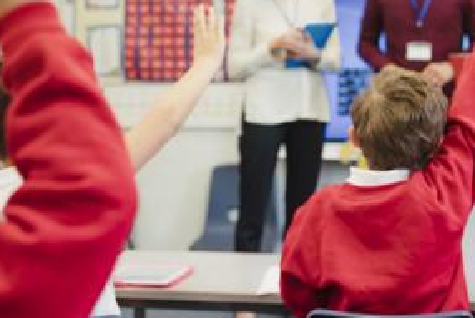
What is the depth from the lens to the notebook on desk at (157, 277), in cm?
206.8
